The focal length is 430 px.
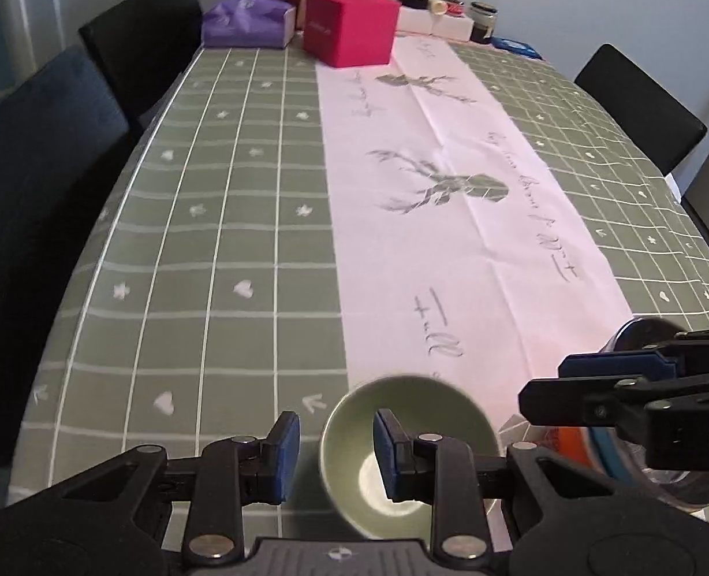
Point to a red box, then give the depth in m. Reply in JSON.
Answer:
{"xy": [349, 28], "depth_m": 0.581}

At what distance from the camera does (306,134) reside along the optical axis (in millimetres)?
476

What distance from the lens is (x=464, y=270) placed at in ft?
1.201

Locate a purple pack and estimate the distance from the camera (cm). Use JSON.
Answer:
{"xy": [248, 19], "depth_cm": 61.8}

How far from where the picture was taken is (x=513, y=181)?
0.475 metres

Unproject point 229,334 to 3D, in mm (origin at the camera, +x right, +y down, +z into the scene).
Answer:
(-87, 32, 292)

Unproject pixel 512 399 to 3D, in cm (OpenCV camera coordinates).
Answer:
(11.5, 7.9, 29.0)

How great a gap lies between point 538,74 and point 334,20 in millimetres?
498

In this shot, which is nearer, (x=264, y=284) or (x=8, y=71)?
(x=264, y=284)

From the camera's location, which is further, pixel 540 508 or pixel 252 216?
pixel 252 216

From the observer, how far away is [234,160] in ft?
1.395

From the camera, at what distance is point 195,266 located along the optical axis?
12.90 inches

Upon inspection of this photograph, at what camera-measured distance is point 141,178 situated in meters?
0.391

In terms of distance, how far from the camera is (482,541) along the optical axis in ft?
0.192

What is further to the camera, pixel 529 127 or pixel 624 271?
pixel 529 127

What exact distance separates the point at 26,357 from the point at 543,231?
1.593ft

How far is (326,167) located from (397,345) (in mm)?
219

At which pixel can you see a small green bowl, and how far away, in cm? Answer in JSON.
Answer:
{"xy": [413, 412], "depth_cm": 23.9}

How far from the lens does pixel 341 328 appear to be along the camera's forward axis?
310 mm

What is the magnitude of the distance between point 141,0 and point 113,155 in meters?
0.346
